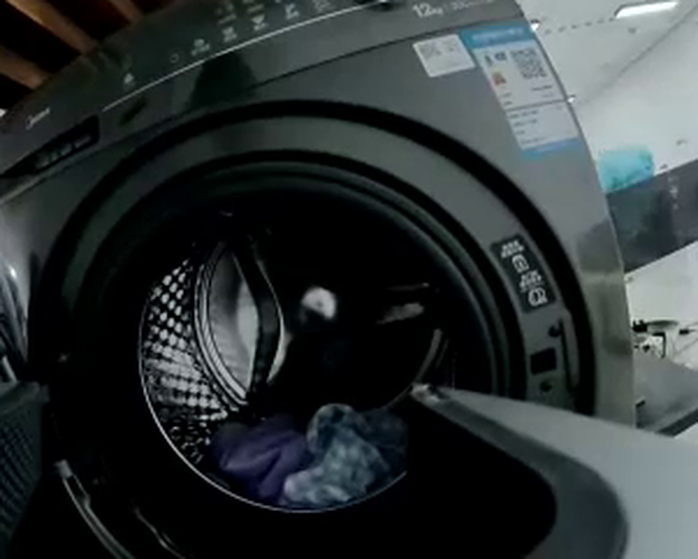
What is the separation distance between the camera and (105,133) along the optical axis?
0.244 m

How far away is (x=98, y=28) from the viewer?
111.9 cm

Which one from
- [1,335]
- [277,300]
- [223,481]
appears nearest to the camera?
[1,335]

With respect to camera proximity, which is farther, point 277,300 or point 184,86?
point 277,300

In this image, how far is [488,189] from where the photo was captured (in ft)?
0.829

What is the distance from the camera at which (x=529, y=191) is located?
9.61 inches

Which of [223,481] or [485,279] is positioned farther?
[223,481]

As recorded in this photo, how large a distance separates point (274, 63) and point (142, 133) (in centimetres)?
12.7

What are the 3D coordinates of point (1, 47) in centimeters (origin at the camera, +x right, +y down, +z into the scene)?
(-135.7, -95.7, 76.4)

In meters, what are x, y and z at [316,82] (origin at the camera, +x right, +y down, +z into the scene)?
(-0.017, -0.146, 0.242)

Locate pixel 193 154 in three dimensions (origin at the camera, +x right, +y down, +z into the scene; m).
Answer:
(-0.121, -0.101, 0.252)

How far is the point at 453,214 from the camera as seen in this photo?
25.8 cm

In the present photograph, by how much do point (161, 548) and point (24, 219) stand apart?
38.1 centimetres

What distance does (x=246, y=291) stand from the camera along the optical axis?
747 mm

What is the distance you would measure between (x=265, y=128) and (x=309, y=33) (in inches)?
3.42

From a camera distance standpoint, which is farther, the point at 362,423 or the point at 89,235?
the point at 362,423

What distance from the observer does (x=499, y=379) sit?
0.894 ft

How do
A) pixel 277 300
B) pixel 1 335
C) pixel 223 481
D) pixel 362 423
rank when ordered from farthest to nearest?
1. pixel 277 300
2. pixel 362 423
3. pixel 223 481
4. pixel 1 335

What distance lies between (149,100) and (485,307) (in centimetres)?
31.5

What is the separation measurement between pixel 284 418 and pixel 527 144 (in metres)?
0.471

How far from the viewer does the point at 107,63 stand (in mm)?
242

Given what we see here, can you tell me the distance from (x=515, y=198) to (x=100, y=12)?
1.827 meters

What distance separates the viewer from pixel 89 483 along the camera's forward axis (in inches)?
10.84
